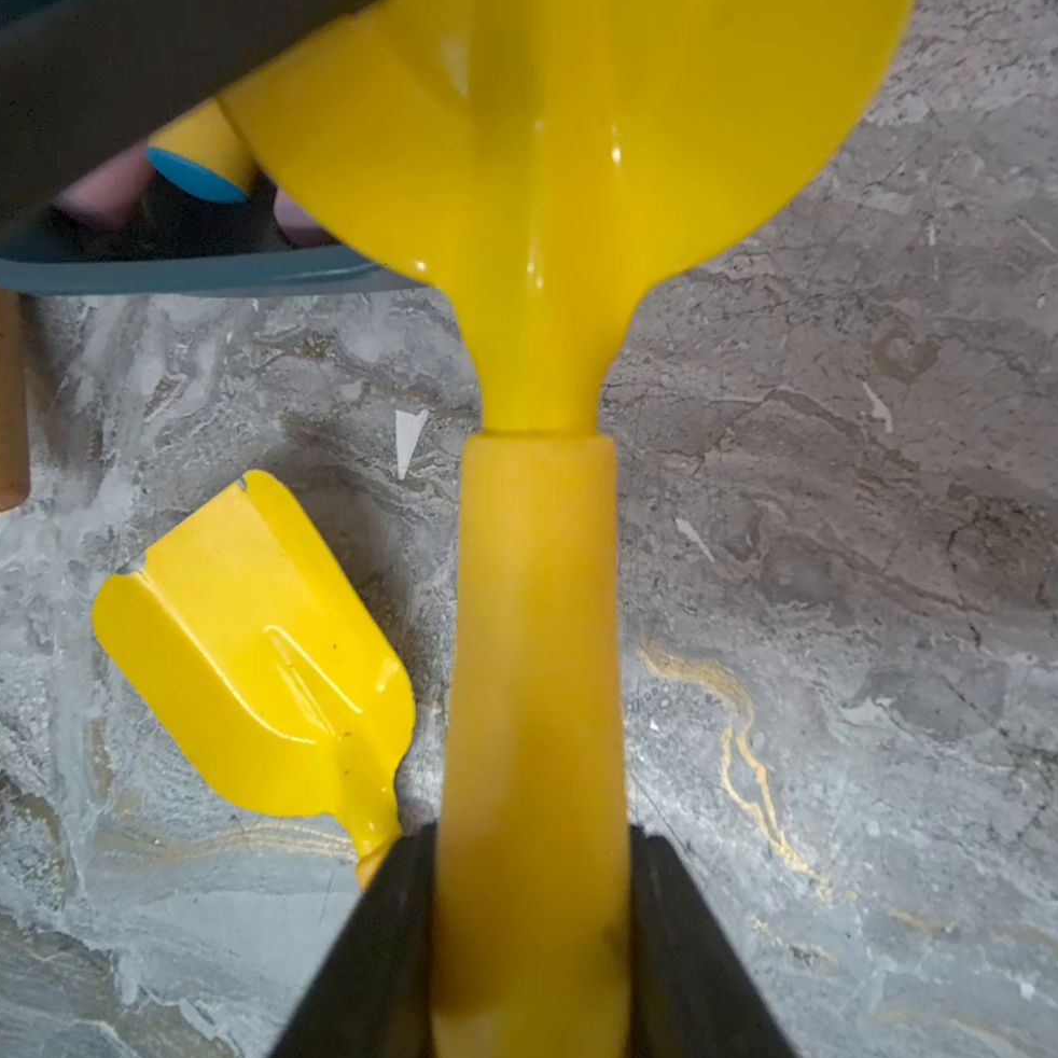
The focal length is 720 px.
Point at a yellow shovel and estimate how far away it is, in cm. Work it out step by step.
Pixel: (237, 628)
Edges: (193, 764), (375, 625)
Size in the image = sqrt((375 - 193)^2 + (764 - 625)^2) = 229 px
True size: about 6.7 cm
Distance = focal length * true size / size in the image = 720 * 6.7 / 229 = 21.1 cm
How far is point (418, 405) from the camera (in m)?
0.210
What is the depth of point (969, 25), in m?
0.179
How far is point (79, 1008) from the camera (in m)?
0.233
